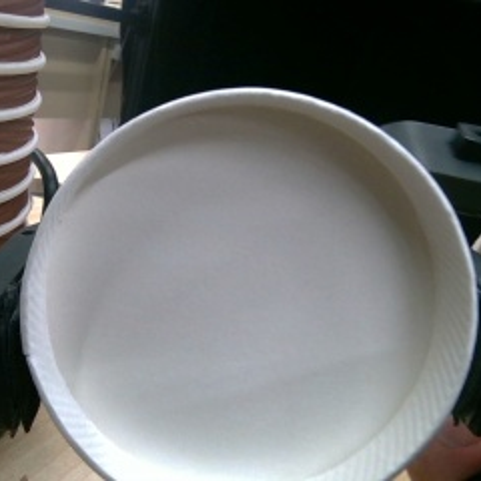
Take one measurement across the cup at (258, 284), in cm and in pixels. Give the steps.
Real size ≈ 7.9 cm
Endpoints: (23, 284), (475, 284)
Size in pixels = 475 - 23 = 452 px
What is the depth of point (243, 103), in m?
0.078
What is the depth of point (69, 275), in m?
0.084
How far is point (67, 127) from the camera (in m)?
2.091
